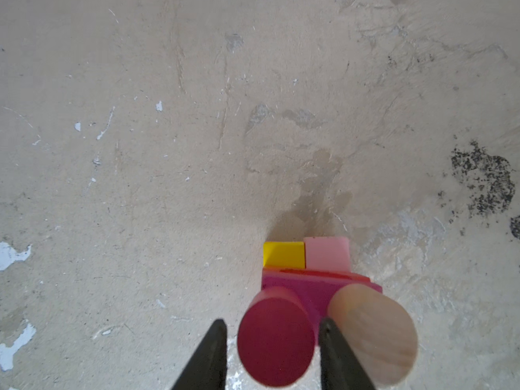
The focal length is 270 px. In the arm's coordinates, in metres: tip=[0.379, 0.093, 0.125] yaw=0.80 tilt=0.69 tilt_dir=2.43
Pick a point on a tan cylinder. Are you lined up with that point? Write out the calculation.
Tan cylinder: at (373, 333)
Spot straight below the gripper: (268, 333)
Offset right in the image ≈ 0.039 m
Offset up in the image ≈ -0.001 m
Image right, in the arm's axes = (cos(yaw), sin(yaw)) = (cos(0.80), sin(0.80)) = (0.697, 0.717)
Image up, in the arm's axes = (-sin(yaw), cos(yaw)) = (-0.717, 0.697)
Move = offset right × image right + offset up × image up = 0.039 × (0.697, 0.717) + (-0.001) × (-0.717, 0.697) = (0.028, 0.027) m
Target = tip + move = (0.379, 0.093) + (0.028, 0.027) = (0.407, 0.120) m
Length of the move = √(0.028² + 0.027²) = 0.039 m
Lined up (within 0.02 m)? 0.039 ≥ 0.02, so no
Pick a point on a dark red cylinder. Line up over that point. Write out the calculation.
Dark red cylinder: at (276, 342)
Spot straight below the gripper: (268, 333)
Offset right in the image ≈ 0.003 m
Offset up in the image ≈ -0.003 m
Image right, in the arm's axes = (cos(yaw), sin(yaw)) = (cos(0.80), sin(0.80)) = (0.697, 0.717)
Image up, in the arm's axes = (-sin(yaw), cos(yaw)) = (-0.717, 0.697)
Move = offset right × image right + offset up × image up = 0.003 × (0.697, 0.717) + (-0.003) × (-0.717, 0.697) = (0.004, 0.000) m
Target = tip + move = (0.379, 0.093) + (0.004, 0.000) = (0.383, 0.093) m
Length of the move = √(0.004² + 0.000²) = 0.004 m
Lined up already (within 0.02 m)? 0.004 < 0.02, so yes
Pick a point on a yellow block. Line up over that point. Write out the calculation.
Yellow block: at (283, 254)
Spot straight below the gripper: (268, 333)
Offset right in the image ≈ 0.006 m
Offset up in the image ≈ 0.025 m
Image right, in the arm's axes = (cos(yaw), sin(yaw)) = (cos(0.80), sin(0.80)) = (0.697, 0.717)
Image up, in the arm's axes = (-sin(yaw), cos(yaw)) = (-0.717, 0.697)
Move = offset right × image right + offset up × image up = 0.006 × (0.697, 0.717) + 0.025 × (-0.717, 0.697) = (-0.014, 0.022) m
Target = tip + move = (0.379, 0.093) + (-0.014, 0.022) = (0.365, 0.115) m
Length of the move = √((-0.014)² + 0.022²) = 0.026 m
Lined up already (within 0.02 m)? 0.026 ≥ 0.02, so no
